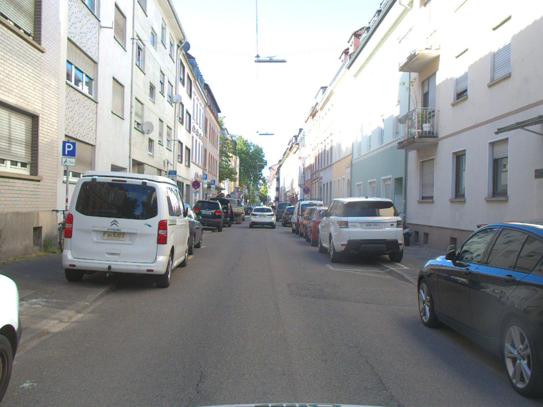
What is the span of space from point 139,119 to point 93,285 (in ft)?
60.0

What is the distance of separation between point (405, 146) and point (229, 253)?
8.53 metres

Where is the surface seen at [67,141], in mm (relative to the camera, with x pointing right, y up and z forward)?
(-6277, 1818, 16802)

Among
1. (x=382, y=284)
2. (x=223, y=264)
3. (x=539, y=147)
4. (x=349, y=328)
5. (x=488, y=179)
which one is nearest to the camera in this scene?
(x=349, y=328)

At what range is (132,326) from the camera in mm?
6849

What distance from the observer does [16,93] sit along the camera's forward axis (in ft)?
40.5

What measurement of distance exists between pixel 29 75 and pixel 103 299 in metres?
6.77

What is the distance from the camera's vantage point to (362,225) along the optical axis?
14.4m

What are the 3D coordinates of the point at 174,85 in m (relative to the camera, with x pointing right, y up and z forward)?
(-6.56, 7.59, 36.98)

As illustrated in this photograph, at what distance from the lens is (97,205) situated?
31.1ft

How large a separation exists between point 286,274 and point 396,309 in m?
3.70

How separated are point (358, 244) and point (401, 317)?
22.1 feet

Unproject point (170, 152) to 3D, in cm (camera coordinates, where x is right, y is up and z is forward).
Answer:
(-666, 322, 3619)

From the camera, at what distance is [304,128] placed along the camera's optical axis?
231ft

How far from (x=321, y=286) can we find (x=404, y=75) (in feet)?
51.6

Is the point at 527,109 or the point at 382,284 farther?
the point at 527,109

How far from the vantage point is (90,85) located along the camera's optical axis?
64.0ft

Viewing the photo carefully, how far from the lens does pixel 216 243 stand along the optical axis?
21557mm

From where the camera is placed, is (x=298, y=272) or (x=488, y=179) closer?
(x=298, y=272)

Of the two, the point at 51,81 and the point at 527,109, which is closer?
the point at 527,109

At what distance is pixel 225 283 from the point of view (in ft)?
34.6

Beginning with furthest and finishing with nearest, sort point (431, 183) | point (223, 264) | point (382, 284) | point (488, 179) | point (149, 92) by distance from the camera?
point (149, 92)
point (431, 183)
point (488, 179)
point (223, 264)
point (382, 284)

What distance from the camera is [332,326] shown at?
6.98 metres
